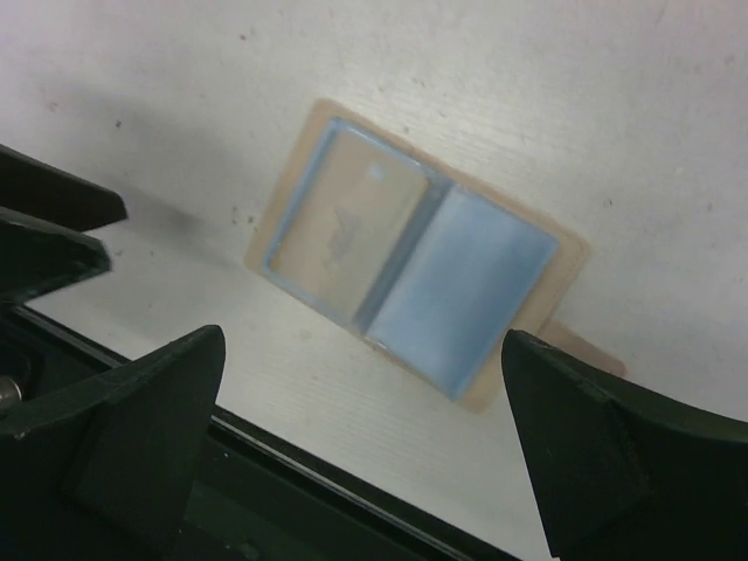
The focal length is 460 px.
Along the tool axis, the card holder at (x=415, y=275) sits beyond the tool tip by 76 millimeters.
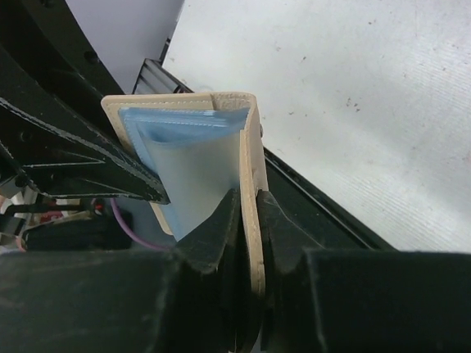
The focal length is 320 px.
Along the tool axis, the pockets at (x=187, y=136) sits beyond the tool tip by 18 millimeters.
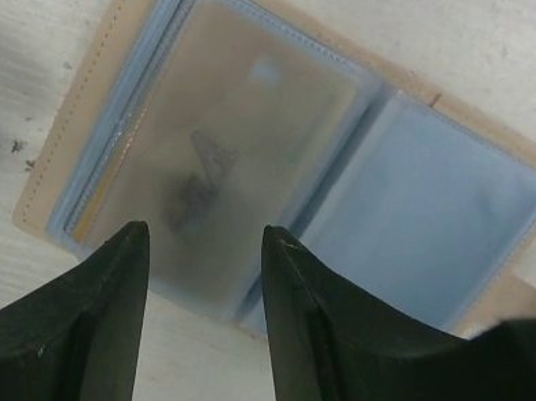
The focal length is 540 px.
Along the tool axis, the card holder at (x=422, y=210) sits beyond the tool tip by 17 millimeters.
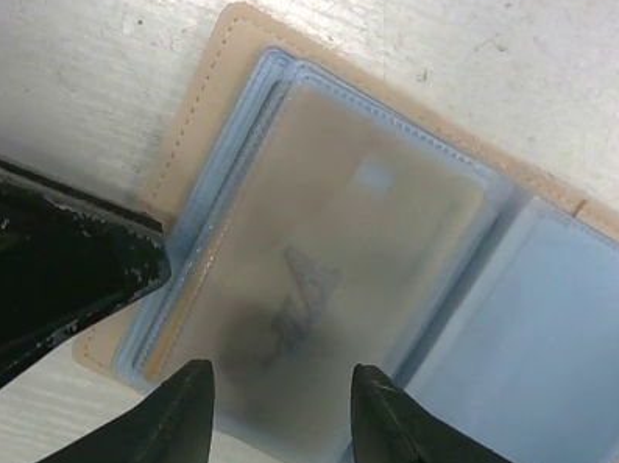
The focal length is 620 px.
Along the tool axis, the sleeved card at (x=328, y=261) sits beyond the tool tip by 29 millimeters.
